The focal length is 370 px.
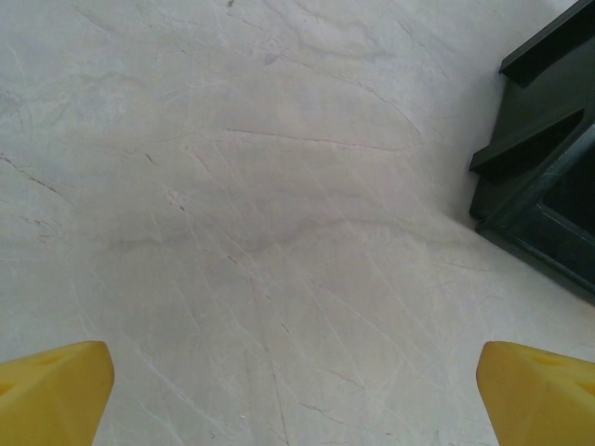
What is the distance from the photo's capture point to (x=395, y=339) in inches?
7.09

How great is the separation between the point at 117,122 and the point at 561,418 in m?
0.182

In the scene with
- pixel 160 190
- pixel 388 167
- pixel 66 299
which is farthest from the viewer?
pixel 388 167

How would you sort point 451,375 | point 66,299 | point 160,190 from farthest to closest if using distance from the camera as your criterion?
point 451,375 > point 160,190 > point 66,299

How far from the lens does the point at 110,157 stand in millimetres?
160

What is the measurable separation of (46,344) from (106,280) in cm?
3.0

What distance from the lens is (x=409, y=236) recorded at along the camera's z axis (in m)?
0.199

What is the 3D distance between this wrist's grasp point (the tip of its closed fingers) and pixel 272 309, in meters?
0.073

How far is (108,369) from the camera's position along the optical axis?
0.302ft

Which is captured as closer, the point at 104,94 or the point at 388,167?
the point at 104,94

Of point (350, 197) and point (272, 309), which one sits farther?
point (350, 197)

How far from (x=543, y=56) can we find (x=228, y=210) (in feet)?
0.719

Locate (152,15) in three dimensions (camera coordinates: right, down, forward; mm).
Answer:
(-72, -107, 186)

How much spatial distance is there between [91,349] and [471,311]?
186 millimetres

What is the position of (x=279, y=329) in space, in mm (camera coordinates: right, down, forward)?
(-6, 47, 164)

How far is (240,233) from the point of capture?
17.0 centimetres

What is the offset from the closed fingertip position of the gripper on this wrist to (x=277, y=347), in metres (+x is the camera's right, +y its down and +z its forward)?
(-0.007, 0.020, 0.068)

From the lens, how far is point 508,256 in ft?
0.712

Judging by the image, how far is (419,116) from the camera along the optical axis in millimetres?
225

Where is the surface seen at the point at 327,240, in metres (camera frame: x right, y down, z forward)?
(0.018, 0.008, 0.183)

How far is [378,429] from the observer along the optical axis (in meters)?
0.166

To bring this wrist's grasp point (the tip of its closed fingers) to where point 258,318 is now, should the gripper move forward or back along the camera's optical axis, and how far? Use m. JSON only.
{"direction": "forward", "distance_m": 0.069}

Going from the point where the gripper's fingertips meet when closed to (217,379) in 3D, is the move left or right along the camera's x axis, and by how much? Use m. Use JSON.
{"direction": "left", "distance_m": 0.032}

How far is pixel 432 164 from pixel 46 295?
205mm

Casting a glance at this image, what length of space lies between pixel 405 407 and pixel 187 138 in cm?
16.5

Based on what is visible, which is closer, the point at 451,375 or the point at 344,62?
the point at 451,375

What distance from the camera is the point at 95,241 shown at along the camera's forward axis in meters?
0.150
